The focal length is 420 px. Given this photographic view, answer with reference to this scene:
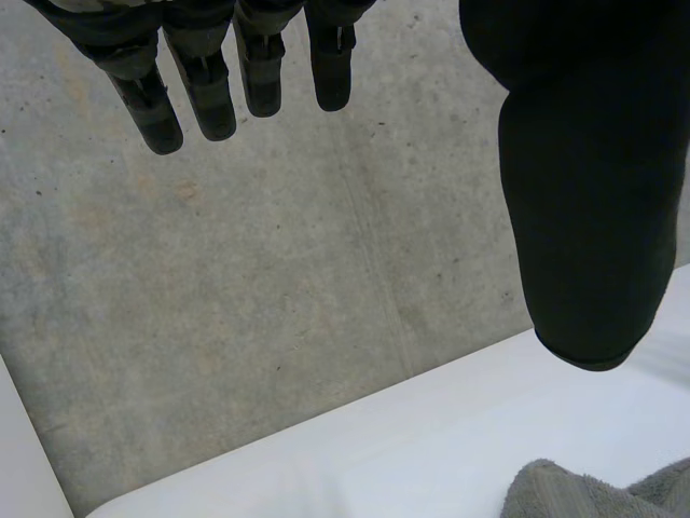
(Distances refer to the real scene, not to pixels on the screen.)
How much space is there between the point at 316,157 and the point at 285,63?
0.151 meters

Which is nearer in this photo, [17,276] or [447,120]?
[17,276]

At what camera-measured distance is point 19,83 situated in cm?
58.8

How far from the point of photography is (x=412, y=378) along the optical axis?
73.5 centimetres

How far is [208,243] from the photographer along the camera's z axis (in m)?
0.654

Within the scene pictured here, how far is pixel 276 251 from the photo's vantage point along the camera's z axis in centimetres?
67.6

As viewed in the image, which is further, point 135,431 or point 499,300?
point 499,300

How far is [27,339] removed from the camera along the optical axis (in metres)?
0.613

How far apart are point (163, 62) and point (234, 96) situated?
0.109 m

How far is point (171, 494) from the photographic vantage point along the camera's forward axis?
0.610 metres

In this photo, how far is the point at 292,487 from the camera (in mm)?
546

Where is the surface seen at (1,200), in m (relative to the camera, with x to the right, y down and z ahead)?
(-0.487, -0.088, 0.593)

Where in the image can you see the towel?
(605, 492)

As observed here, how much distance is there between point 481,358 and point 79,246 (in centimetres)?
66.0

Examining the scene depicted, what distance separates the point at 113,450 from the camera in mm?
648

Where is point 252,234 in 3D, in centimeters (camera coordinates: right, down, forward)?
(-14.7, -4.4, 66.6)

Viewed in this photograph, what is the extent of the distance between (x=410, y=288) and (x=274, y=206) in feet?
0.872
